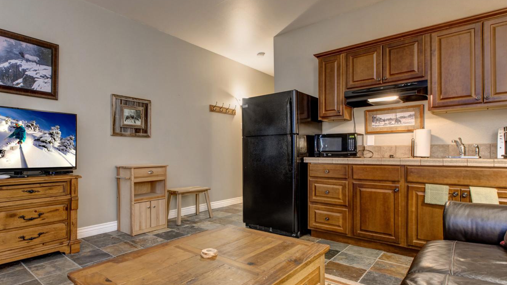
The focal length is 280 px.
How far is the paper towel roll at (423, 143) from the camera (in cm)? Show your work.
Endpoints: (422, 128), (421, 157)
True size ≈ 29.8 cm
Apparent size = sqrt((422 - 421)^2 + (157 - 128)^2) = 29 px
Depth = focal length * true size / apparent size = 280 * 29.8 / 29 = 287.7 cm
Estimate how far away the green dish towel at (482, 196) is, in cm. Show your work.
Endpoints: (470, 194), (498, 196)
True size ≈ 22.9 cm
Apparent size = sqrt((498 - 470)^2 + (196 - 194)^2) = 28 px
Depth = focal length * true size / apparent size = 280 * 22.9 / 28 = 229.0 cm
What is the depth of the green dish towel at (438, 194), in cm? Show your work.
Endpoints: (424, 194), (448, 194)
True size ≈ 21.7 cm
Apparent size = 448 - 424 = 24 px
Depth = focal length * true size / apparent size = 280 * 21.7 / 24 = 253.2 cm
